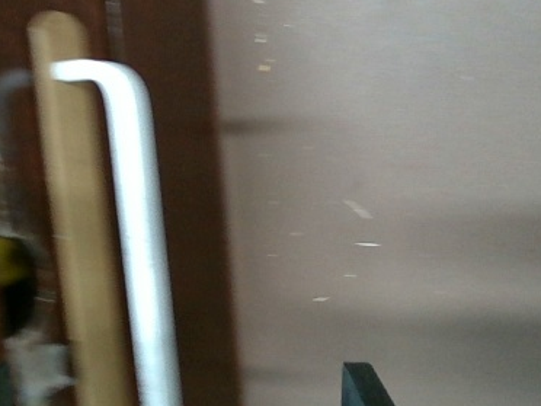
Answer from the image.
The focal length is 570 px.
Check whether the distance from the camera to pixel (112, 217) exceeds 10 cm.
Answer:
yes
Would you say the white U-shaped handle located at (143, 249) sits under 8 cm away from the camera?
Answer:
no
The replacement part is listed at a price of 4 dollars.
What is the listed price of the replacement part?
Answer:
4 dollars
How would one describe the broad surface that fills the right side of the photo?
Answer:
A plain greyish surface with pale flecks
The white U-shaped handle located at (143, 249) to pixel (441, 64), how far?
Answer:
20.1 cm
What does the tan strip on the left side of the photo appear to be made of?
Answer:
The tan strip appears to be made of wood.
Calculate the distance from pixel (381, 160) to pixel (374, 185).
Answer:
1.6 cm
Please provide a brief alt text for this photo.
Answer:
A blurred close-up shows a pale curved handle beside a tan strip and a broad greyish surface.
